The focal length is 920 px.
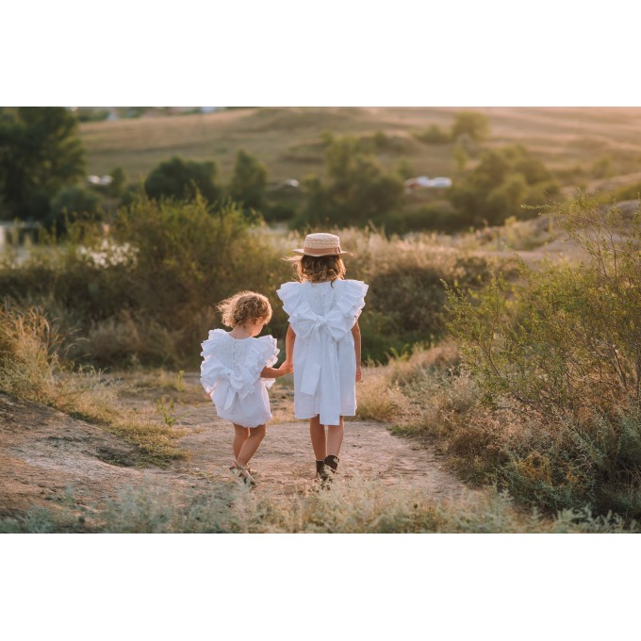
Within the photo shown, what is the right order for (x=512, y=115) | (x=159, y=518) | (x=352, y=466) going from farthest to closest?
(x=512, y=115), (x=352, y=466), (x=159, y=518)

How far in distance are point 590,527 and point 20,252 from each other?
37.0ft

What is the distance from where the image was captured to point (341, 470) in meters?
6.41

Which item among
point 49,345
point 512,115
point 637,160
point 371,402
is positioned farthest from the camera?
point 512,115

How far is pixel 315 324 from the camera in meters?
5.91

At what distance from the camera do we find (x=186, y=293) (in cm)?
1205

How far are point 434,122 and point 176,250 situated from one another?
56916 mm

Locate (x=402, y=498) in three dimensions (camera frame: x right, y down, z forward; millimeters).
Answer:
(480, 1034, 5336)

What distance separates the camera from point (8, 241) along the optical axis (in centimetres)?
1453

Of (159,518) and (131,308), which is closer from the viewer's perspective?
(159,518)

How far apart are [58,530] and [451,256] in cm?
854

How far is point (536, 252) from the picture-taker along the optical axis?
49.9 ft

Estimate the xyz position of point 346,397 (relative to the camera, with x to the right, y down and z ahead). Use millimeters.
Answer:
(169, 500, 5961)

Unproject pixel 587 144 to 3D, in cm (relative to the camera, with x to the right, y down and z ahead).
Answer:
(1699, -1118, 5828)

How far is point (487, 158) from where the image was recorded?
43656mm

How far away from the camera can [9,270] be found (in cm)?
1269

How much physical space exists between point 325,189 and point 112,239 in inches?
1246

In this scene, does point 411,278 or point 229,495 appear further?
point 411,278

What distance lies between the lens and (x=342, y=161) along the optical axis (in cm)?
4397

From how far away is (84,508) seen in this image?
18.1 ft

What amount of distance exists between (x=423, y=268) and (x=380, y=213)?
97.0ft

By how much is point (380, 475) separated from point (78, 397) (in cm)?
274

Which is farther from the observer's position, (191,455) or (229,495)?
(191,455)
